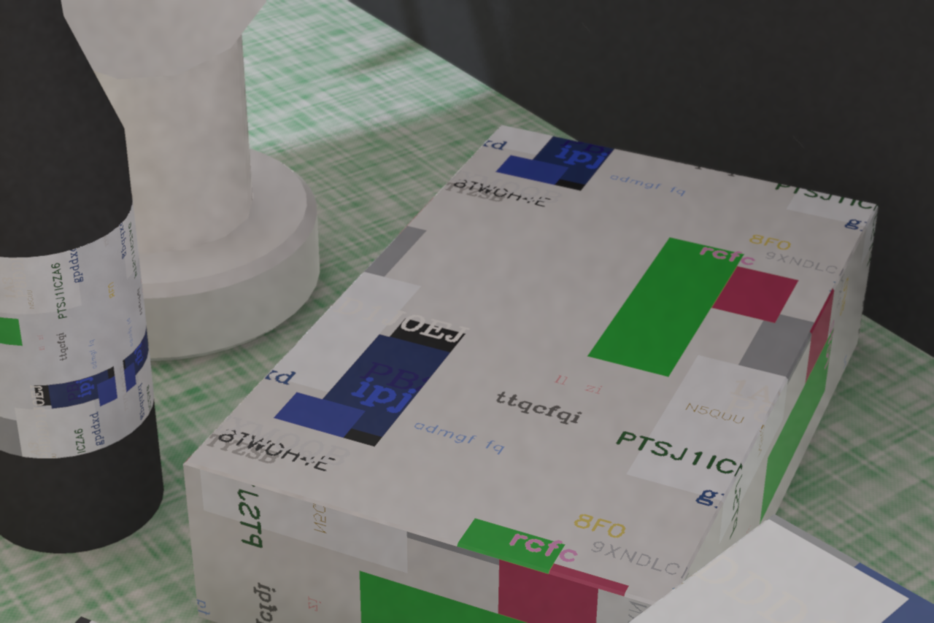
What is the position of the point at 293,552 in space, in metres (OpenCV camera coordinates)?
(-0.052, 0.072, 0.543)

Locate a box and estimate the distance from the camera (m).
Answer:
[536, 397], 0.571 m

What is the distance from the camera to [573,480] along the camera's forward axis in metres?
0.537

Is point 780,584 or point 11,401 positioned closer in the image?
point 780,584

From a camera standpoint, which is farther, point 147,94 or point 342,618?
point 147,94

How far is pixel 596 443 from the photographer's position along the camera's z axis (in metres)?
0.552

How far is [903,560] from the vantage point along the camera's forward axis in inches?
23.72

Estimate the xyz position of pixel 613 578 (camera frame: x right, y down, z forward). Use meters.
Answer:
(0.040, 0.074, 0.501)

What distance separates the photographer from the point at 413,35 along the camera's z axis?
0.936 m

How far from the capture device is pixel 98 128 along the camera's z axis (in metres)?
0.539

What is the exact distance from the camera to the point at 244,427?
0.557m

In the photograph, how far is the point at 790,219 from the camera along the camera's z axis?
2.181 feet

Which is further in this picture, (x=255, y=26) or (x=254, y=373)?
(x=255, y=26)

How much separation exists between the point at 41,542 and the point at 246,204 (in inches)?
6.79

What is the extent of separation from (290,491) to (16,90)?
139 mm

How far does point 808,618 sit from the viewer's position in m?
0.284

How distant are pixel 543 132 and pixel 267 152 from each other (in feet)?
0.425

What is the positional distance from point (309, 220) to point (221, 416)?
9.6cm
